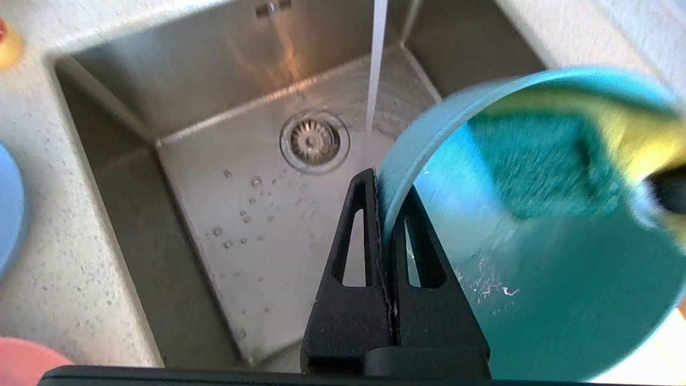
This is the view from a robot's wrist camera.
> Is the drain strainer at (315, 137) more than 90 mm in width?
Yes
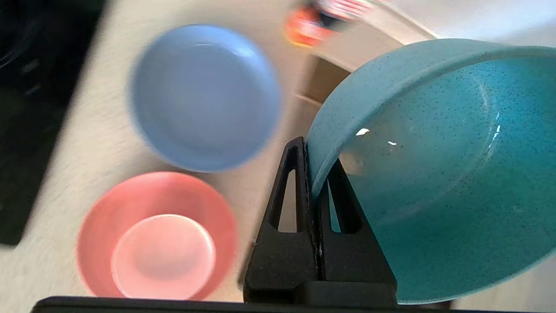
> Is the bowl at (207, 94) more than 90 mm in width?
Yes
